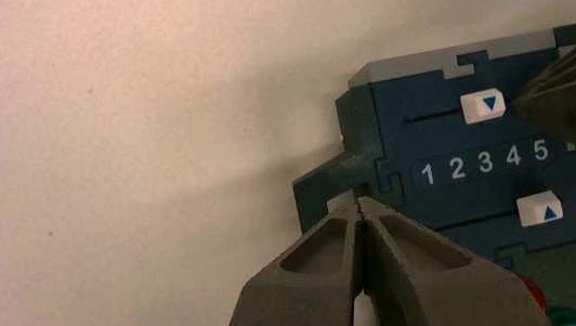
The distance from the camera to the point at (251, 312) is eight centimetres.
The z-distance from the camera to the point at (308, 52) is thirty-one centimetres.
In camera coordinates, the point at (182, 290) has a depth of thirty-two centimetres.
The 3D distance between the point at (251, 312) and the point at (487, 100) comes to eighteen centimetres.
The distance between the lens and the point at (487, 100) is twenty-two centimetres.
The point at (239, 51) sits thirty-one centimetres from the camera.
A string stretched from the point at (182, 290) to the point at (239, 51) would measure sixteen centimetres.
